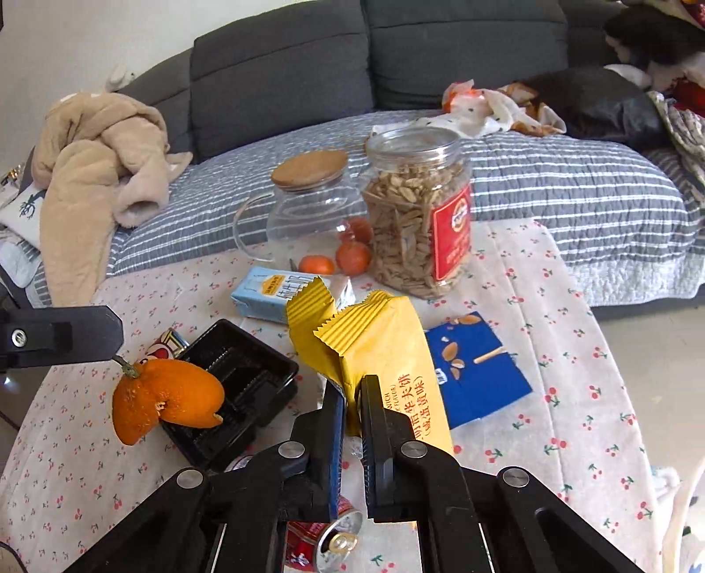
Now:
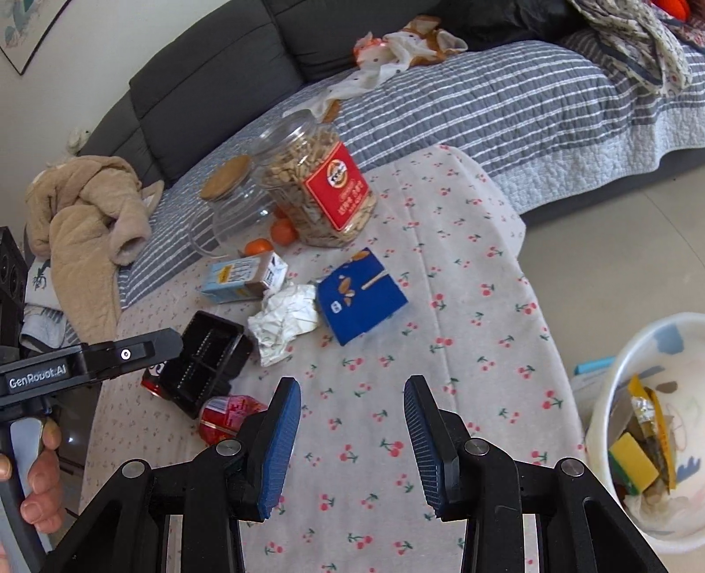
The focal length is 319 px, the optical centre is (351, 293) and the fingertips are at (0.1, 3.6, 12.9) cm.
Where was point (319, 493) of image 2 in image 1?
out of view
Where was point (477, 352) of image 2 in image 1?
[588, 459]
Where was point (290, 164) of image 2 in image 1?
[416, 183]
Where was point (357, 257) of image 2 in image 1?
[464, 320]
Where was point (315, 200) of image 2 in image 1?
[432, 237]
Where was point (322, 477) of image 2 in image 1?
out of view
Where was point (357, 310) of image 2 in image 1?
[468, 388]
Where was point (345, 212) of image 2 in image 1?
[450, 261]
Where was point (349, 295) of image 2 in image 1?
[457, 365]
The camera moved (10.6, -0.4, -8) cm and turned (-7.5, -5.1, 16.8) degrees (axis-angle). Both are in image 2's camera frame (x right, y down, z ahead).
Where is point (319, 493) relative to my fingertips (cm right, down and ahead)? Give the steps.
In image 1: out of view, so can't triangulate
Depth by eye ≈ 20.9 cm
Right of the camera ≈ -2.5 cm
Down from the camera ≈ 15.4 cm
From the fingertips = (right, down, depth) − fingertips = (-2.5, 15.4, 20.9) − (0.1, 3.6, 12.9) = (-2.6, 11.8, 8.0) cm
Between the fingers? no
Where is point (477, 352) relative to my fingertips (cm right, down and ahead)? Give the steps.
In image 1: (588, 459)
Lens distortion: too large to triangulate
Depth by eye ≈ 22.6 cm
Right of the camera ≈ 9.6 cm
Down from the camera ≈ 4.5 cm
From the fingertips = (right, down, depth) − fingertips = (9.6, 4.5, 22.6) − (0.1, 3.6, 12.9) = (9.5, 0.9, 9.7) cm
Between the fingers? no
